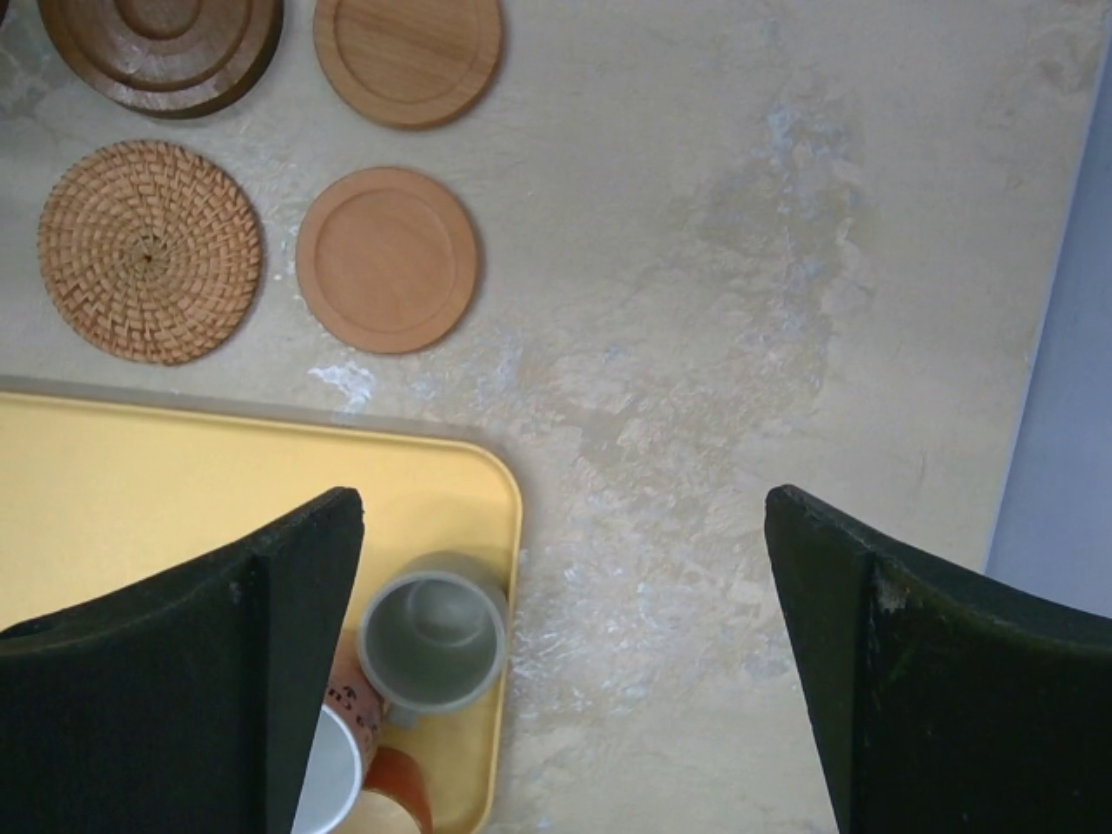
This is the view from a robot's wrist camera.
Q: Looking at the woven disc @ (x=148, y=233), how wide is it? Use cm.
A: 10.8 centimetres
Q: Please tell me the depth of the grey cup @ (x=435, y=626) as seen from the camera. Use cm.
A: 35.2 centimetres
